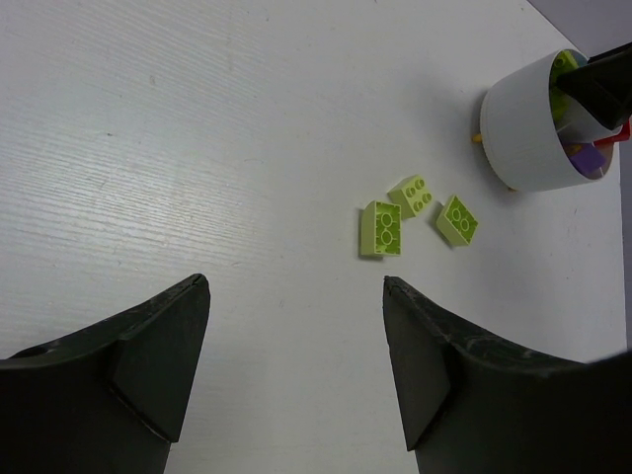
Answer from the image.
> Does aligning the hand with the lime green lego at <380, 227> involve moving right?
Yes.
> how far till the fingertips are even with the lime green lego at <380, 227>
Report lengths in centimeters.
15
